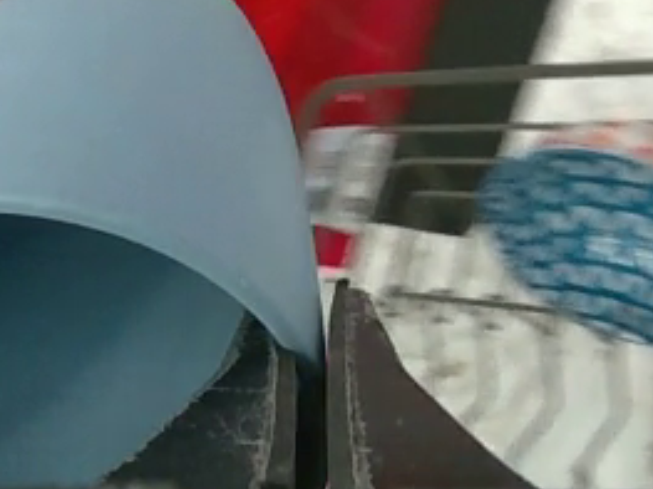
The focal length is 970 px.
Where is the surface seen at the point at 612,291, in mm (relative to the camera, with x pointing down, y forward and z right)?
(21, 434, 127)

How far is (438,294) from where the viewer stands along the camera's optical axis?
551mm

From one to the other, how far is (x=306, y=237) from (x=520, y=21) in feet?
1.637

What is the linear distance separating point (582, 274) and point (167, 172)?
34.9 centimetres

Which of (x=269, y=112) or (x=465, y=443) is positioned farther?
(x=269, y=112)

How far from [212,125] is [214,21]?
4.0cm

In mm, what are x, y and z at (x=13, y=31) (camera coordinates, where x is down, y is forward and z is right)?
(-32, 142, -46)

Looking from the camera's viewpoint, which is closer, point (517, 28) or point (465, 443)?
point (465, 443)

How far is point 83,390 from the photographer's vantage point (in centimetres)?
16.8

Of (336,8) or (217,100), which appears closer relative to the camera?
(217,100)

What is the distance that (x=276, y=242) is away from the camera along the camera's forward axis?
123 mm

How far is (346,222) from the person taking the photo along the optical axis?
0.601 m

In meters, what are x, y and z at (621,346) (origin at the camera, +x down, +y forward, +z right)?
(0.049, 0.478, 0.144)

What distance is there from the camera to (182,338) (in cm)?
17.5

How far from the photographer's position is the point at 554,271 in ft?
1.464

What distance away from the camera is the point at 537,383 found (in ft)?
1.626

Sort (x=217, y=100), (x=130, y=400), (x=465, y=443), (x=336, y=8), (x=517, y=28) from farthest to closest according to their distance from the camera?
1. (x=336, y=8)
2. (x=517, y=28)
3. (x=130, y=400)
4. (x=217, y=100)
5. (x=465, y=443)

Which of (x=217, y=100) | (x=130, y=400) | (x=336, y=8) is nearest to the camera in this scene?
(x=217, y=100)

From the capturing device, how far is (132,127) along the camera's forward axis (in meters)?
0.120

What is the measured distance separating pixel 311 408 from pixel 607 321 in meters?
0.375

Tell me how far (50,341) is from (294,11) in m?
0.587

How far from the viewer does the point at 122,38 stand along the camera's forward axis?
0.143 m
